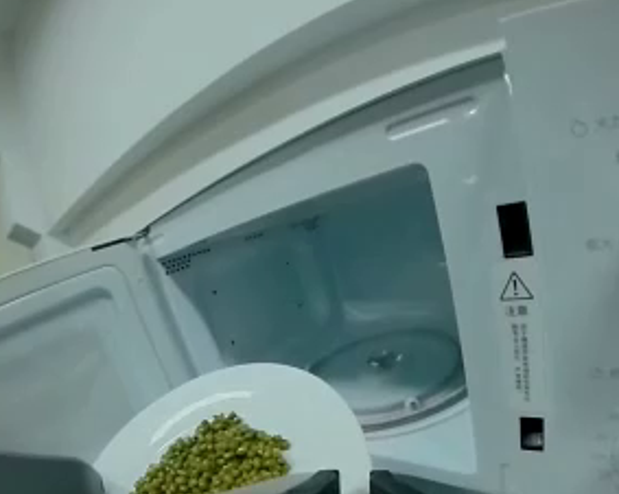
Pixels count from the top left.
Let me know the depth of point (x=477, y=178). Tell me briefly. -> Point (x=477, y=178) sits about 124 millimeters away.
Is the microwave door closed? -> No, the microwave door is open.
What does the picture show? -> A white plate of small green pieces of food, possibly peas or beans, is in front of an open white microwave with a glass turntable inside.
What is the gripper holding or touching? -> The gripper appears to be holding a white plate with small green pieces of food on it.
